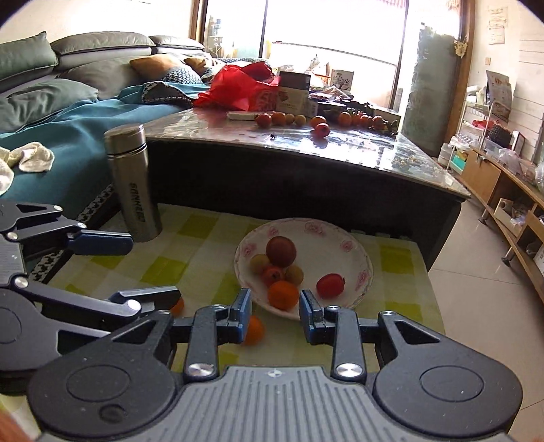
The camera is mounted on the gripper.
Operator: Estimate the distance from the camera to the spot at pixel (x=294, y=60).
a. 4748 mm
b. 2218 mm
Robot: b
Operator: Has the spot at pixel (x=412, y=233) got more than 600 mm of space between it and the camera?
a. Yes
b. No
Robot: b
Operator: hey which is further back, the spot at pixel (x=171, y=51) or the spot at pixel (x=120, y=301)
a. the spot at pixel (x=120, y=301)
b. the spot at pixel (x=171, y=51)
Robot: b
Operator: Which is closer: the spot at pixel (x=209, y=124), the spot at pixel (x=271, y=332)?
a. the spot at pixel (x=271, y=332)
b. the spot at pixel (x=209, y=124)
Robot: a
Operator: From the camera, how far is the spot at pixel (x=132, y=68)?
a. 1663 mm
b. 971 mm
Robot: b
